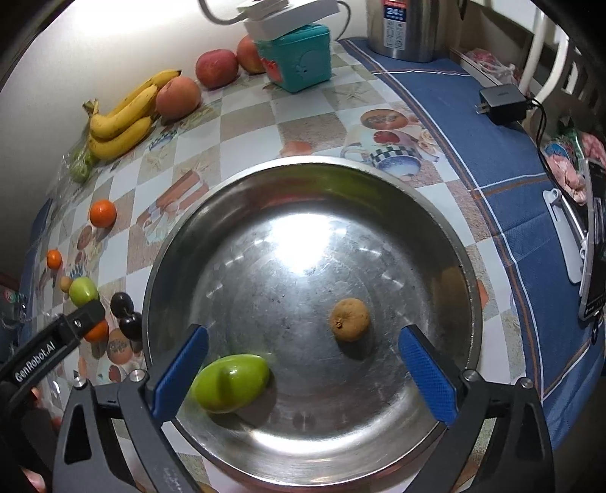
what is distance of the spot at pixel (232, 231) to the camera ~7.2 inches
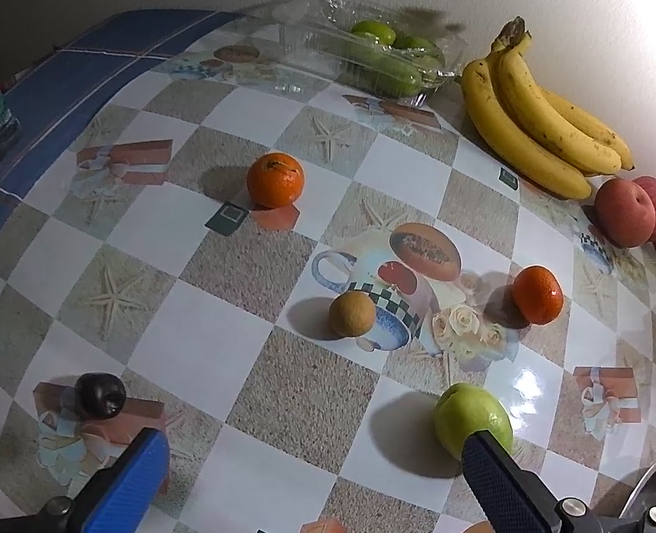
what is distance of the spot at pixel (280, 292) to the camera ~8.1 inches
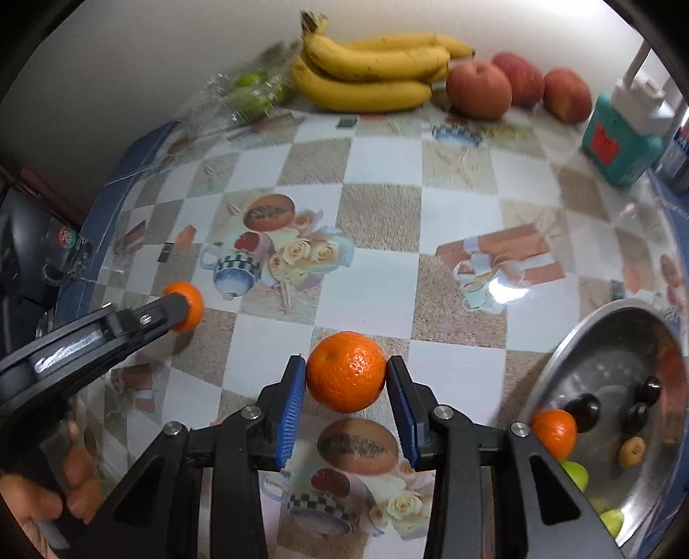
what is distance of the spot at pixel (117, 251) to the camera ~11.1 inches
